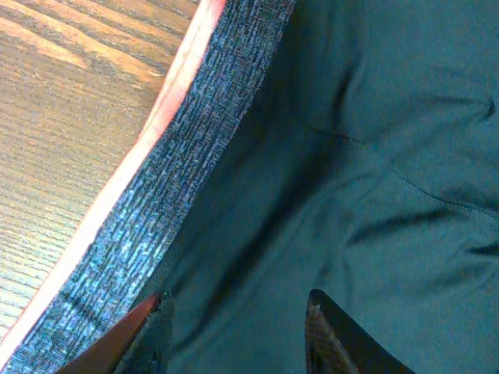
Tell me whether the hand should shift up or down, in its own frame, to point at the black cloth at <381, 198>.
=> down
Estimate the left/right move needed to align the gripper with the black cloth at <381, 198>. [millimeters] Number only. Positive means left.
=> -94
